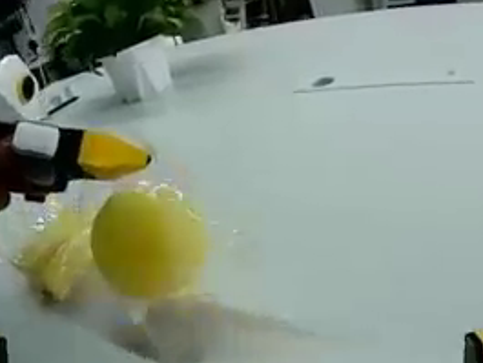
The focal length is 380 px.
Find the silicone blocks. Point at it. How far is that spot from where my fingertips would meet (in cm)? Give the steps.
Where the fingertips would meet: at (267, 328), depth ≈ 12.8 cm
Silicone blocks: at (146, 243), depth ≈ 25.2 cm
Forward = object depth − fingertip depth = 25.2 − 12.8 = 12.4 cm
Right of the fingertips ≈ -7.1 cm
Down from the fingertips ≈ -0.7 cm
Distance = √(forward² + right² + down²) = √(12.4² + (-7.1)² + (-0.7)²) = 14.3 cm
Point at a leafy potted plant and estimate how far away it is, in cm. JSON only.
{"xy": [121, 19], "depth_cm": 73.6}
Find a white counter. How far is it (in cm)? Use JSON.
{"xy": [471, 179], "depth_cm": 30.9}
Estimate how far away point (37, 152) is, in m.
0.248
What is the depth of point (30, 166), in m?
0.258
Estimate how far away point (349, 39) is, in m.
0.808
